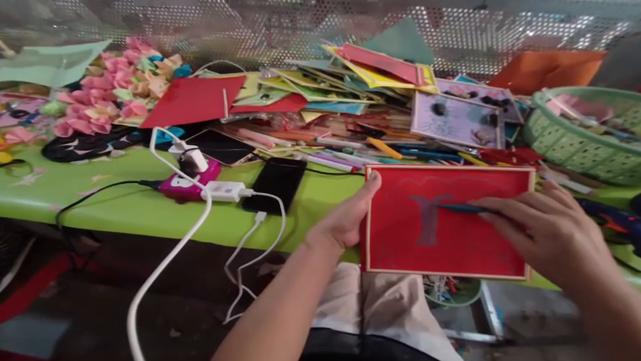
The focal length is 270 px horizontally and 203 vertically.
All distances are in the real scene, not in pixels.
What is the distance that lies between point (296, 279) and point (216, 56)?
800 mm

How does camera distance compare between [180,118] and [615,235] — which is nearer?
[615,235]

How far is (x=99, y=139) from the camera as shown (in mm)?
521

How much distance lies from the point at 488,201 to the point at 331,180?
23.0 cm

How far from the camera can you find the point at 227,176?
1.489 feet

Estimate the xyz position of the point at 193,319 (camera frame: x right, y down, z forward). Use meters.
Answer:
(-0.468, 0.678, 0.969)

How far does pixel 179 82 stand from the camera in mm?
645

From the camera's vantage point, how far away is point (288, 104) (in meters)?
0.502

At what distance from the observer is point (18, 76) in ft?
2.090

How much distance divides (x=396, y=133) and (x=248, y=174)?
0.316 metres

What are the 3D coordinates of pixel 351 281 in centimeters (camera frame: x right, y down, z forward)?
(6.8, 29.4, 59.1)

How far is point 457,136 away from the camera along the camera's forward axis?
1.718 feet

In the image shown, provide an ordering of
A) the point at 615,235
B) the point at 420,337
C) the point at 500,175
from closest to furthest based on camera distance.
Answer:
the point at 500,175 → the point at 615,235 → the point at 420,337

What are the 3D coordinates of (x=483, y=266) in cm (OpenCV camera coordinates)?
(20.3, 14.2, 34.2)

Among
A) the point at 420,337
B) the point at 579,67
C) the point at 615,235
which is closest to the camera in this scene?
the point at 615,235

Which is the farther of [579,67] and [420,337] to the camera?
[579,67]

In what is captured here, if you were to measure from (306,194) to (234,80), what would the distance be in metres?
0.458

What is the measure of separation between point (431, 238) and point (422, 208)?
53 millimetres

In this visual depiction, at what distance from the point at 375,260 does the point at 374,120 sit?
0.377m

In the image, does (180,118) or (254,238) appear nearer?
(254,238)

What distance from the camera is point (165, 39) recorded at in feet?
2.328

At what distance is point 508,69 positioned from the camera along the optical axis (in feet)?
2.070

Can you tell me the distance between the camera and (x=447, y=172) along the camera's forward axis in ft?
1.112
